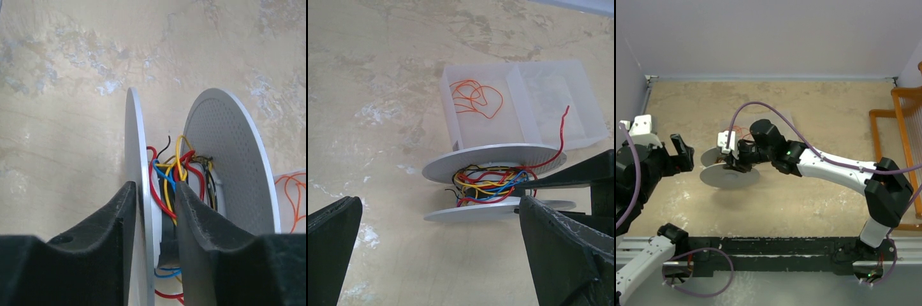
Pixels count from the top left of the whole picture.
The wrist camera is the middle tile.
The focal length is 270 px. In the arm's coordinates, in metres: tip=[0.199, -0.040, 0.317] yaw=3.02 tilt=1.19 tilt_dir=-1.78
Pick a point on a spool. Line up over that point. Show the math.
Spool: at (479, 162)
Going straight down, the gripper lands at: (408, 238)
Offset right in the picture ~ 0.073 m
Offset up in the picture ~ 0.079 m
Picture right, in the arm's axes = (cos(yaw), sin(yaw)) = (cos(3.02), sin(3.02)) = (-0.993, 0.121)
Picture up, in the arm's axes = (-sin(yaw), cos(yaw)) = (-0.121, -0.993)
Move = offset right * picture right + offset up * picture up = 0.073 * (-0.993, 0.121) + 0.079 * (-0.121, -0.993) = (-0.082, -0.070) m
New position = tip + move = (0.199, -0.040) + (-0.082, -0.070) = (0.117, -0.110) m
Distance to move = sqrt((-0.082)**2 + (-0.070)**2) = 0.108 m
Lined up before moving (within 0.02 m)? 0.108 >= 0.02, so no
